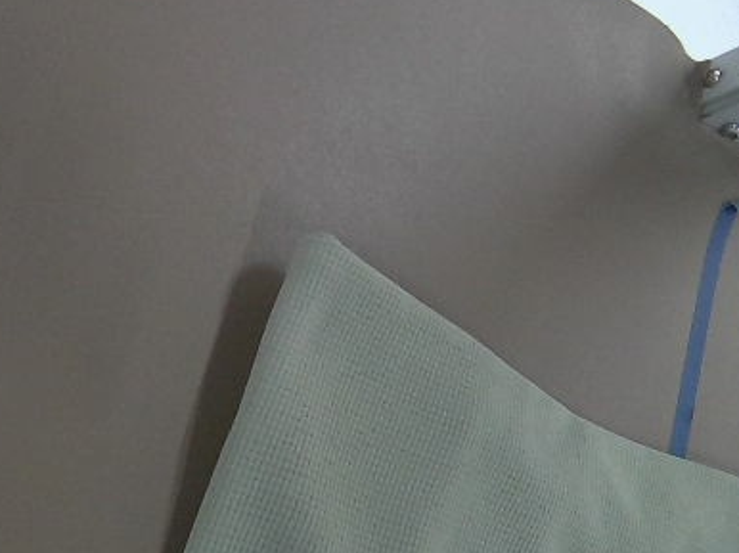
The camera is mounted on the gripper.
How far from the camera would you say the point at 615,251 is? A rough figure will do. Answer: 0.38 metres
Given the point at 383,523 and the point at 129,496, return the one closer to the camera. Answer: The point at 129,496
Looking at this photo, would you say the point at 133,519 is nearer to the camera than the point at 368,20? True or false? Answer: True
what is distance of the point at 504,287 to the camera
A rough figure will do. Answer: 0.34 metres
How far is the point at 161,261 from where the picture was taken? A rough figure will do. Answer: 0.26 metres
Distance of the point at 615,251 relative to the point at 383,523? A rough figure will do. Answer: 0.16 metres
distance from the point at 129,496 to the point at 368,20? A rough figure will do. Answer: 0.19 metres
